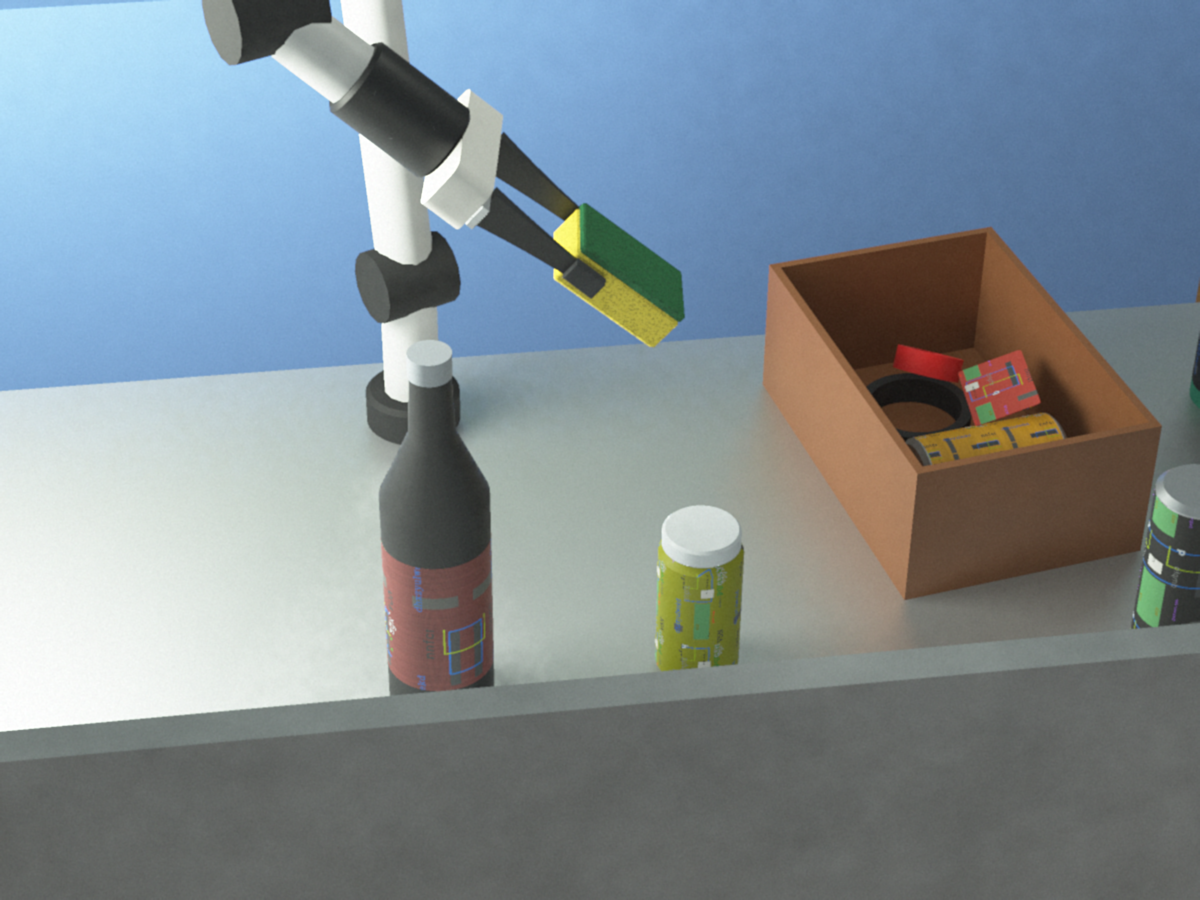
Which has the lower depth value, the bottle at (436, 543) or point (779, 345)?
bottle at (436, 543)

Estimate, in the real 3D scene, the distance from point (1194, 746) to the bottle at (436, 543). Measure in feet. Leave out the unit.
2.1

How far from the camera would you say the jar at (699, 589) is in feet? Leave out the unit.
5.9

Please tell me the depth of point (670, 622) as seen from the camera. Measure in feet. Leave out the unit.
6.0

